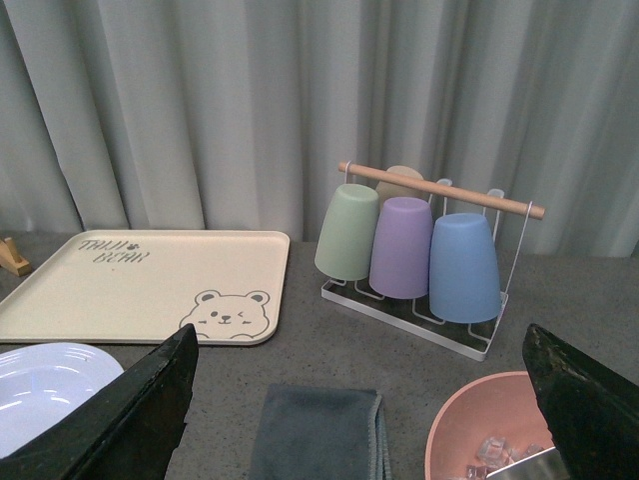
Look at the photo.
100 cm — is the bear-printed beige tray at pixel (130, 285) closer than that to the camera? yes
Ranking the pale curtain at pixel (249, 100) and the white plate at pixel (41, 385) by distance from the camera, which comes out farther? the pale curtain
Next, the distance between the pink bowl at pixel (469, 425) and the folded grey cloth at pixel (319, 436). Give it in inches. 5.4 in
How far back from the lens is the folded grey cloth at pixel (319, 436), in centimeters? 37.2 cm
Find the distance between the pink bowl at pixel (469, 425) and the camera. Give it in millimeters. 314 mm
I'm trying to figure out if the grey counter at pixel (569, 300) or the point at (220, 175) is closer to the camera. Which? the grey counter at pixel (569, 300)
